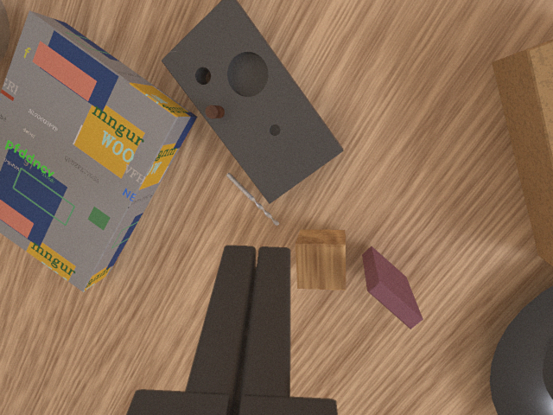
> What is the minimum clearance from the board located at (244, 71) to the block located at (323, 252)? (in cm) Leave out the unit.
3
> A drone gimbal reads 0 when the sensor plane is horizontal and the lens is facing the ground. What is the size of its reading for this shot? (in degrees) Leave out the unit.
18
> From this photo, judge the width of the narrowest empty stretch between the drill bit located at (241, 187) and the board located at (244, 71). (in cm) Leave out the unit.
1
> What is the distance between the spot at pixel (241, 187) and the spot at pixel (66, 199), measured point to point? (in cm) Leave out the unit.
12
